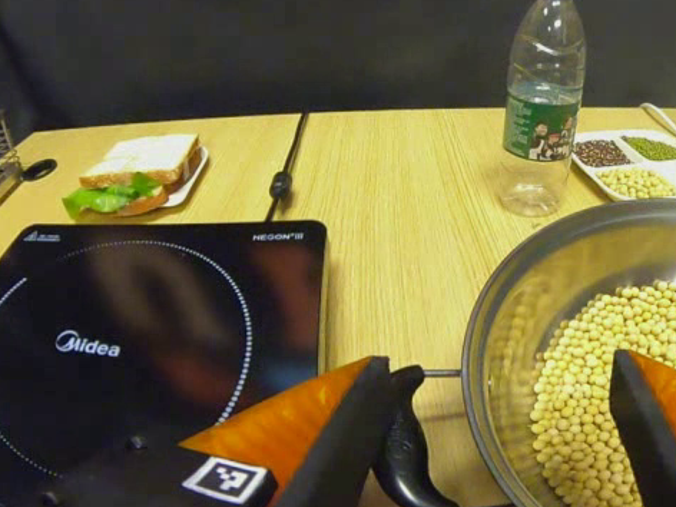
Tell me the distance from the viewpoint to point column 467, row 182.
A. 0.446m B. 0.941m C. 4.191m D. 1.986m
A. 0.446m
Tell me the distance from the viewpoint to the black induction cooktop at column 133, row 334.
A. 1.046m B. 0.518m C. 0.256m
C. 0.256m
Tell me the distance from the viewpoint to the plate at column 188, row 184.
A. 0.472m B. 0.218m
A. 0.472m
Tell me the distance from the viewpoint to point column 152, row 125.
A. 0.450m B. 0.665m C. 0.207m D. 0.305m
B. 0.665m
Tell me the distance from the viewpoint to point column 440, row 159.
A. 0.787m B. 0.491m
B. 0.491m
Tell me the distance from the viewpoint to point column 534, row 121.
A. 0.319m B. 0.078m C. 0.158m
A. 0.319m
Work out how far the black induction cooktop at column 133, row 334 is from point column 628, row 148.
A. 1.065m B. 0.502m
B. 0.502m
What is the distance between the camera and point column 662, row 52?
A. 0.796m B. 0.474m
B. 0.474m
